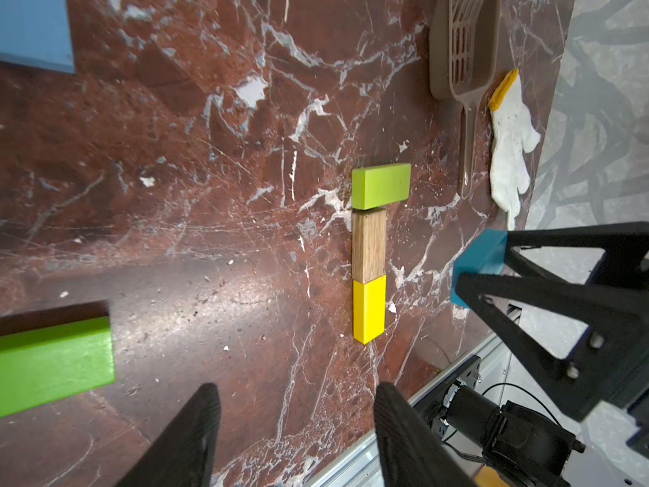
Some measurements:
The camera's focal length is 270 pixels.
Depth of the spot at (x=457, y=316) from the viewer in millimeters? 441 millimeters.
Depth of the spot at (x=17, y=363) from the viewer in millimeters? 103 millimeters.
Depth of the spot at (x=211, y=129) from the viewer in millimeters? 149 millimeters.
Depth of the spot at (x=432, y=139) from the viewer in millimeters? 295 millimeters.
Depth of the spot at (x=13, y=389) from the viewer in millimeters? 103 millimeters.
